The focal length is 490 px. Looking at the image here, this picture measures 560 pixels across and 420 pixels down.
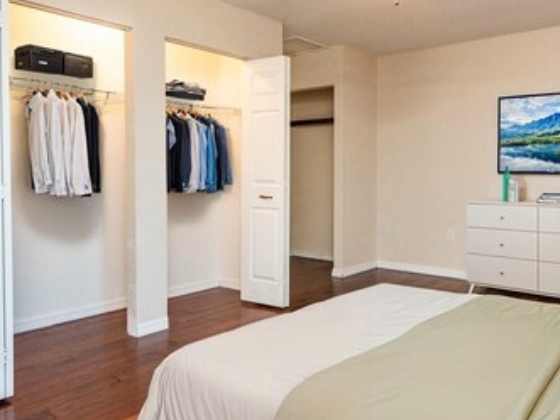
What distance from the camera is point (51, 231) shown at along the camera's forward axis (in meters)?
4.12

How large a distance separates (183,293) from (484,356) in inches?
139

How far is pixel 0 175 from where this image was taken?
2694mm

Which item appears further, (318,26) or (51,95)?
(318,26)

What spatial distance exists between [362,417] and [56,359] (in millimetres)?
2529

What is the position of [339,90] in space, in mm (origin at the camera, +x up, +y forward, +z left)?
(1308, 5316, -680)

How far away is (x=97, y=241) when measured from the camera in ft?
14.2

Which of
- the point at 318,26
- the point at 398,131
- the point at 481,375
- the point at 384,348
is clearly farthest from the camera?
the point at 398,131

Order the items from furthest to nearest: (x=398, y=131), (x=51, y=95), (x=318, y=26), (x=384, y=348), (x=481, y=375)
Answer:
(x=398, y=131)
(x=318, y=26)
(x=51, y=95)
(x=384, y=348)
(x=481, y=375)

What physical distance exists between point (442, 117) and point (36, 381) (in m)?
4.18

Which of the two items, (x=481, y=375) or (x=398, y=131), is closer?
(x=481, y=375)

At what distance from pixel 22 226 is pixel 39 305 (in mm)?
601

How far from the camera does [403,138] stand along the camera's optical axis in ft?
18.0

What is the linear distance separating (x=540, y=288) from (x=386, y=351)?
289 cm

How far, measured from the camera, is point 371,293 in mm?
2673

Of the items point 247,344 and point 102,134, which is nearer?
point 247,344

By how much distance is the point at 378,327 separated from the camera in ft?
6.98

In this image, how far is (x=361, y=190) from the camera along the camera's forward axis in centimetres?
557

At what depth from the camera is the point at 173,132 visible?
4.35 metres

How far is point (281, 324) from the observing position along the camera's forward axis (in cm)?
222

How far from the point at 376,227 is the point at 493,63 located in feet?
7.47

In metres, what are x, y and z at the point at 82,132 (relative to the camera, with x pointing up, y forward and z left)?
(0.57, 3.88, 1.39)

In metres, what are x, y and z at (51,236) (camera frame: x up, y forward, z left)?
(-0.19, 4.11, 1.67)
